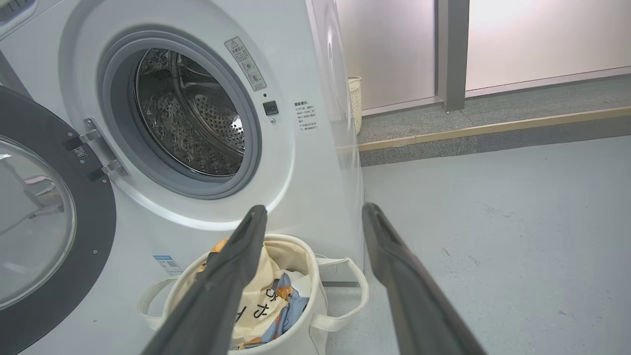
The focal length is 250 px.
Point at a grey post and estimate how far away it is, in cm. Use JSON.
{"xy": [450, 49], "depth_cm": 105.4}
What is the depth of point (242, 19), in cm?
34.0
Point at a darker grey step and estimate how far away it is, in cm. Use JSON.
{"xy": [493, 108], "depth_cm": 108.7}
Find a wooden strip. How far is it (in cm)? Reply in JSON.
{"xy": [493, 129], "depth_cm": 96.7}
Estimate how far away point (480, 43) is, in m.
1.100
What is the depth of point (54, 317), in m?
0.415
